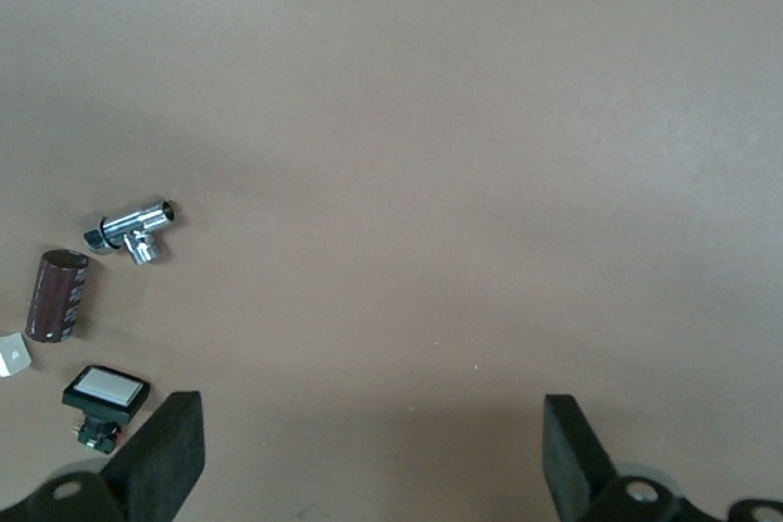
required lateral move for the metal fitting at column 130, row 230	left
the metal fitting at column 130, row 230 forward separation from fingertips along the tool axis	23 centimetres
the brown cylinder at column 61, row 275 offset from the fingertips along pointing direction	23 centimetres
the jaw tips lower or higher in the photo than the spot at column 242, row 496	higher
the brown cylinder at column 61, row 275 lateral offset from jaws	left 23 centimetres
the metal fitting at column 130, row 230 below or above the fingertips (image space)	above
